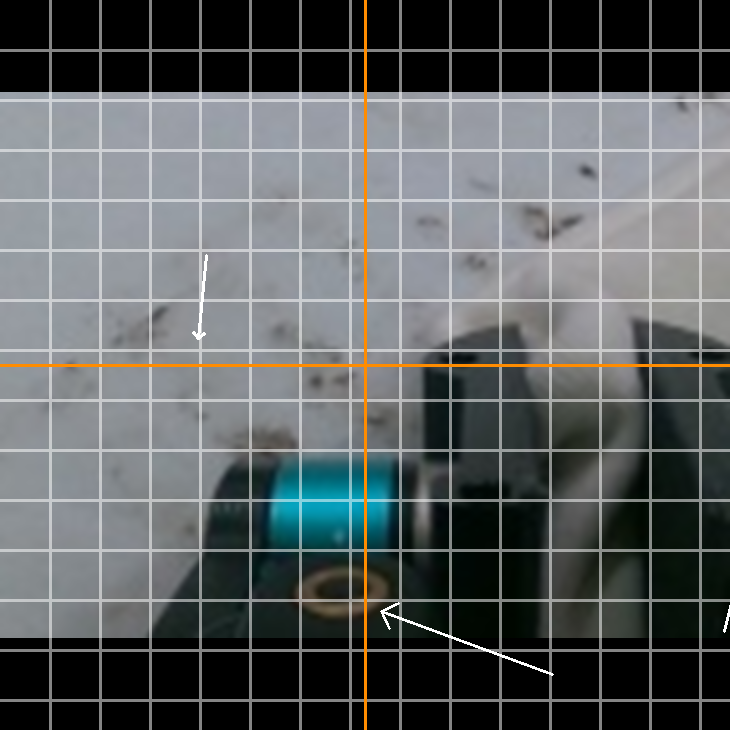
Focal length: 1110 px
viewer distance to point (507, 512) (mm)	76
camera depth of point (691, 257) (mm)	117
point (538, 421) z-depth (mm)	95
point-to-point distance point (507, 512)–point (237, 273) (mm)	58
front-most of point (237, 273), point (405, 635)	point (405, 635)
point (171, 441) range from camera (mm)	113
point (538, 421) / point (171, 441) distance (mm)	39
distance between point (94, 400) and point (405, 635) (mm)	57
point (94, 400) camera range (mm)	115
